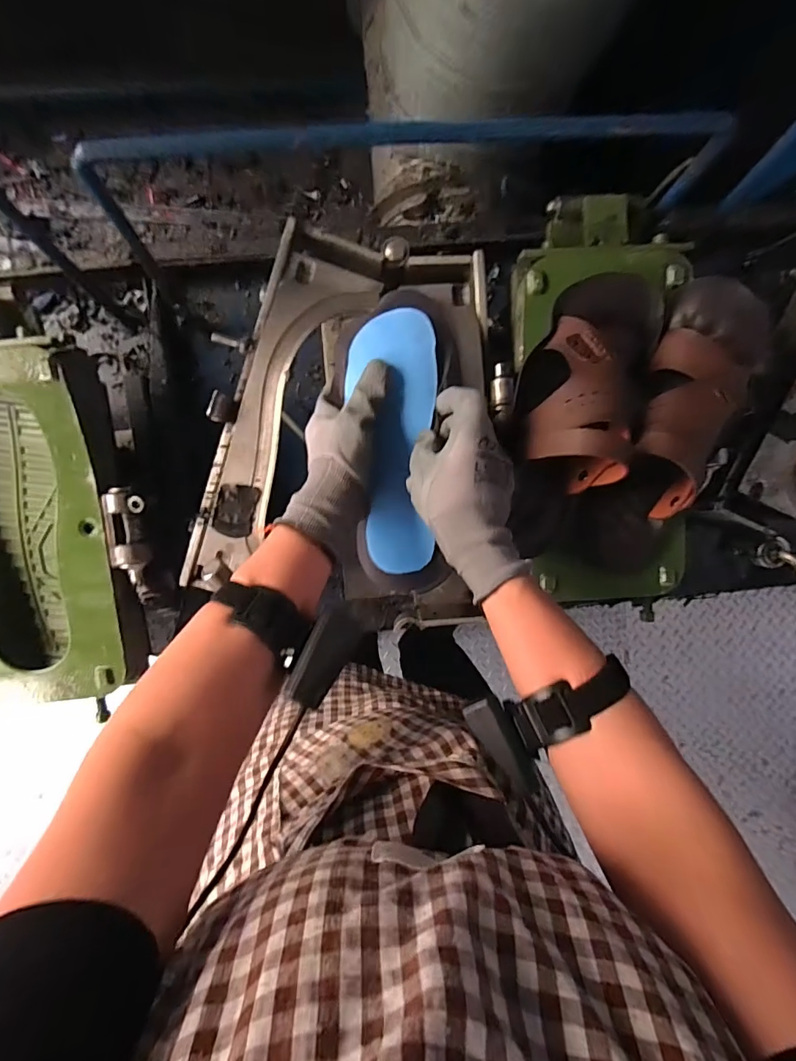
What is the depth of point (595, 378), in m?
0.400
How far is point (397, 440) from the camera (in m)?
0.441
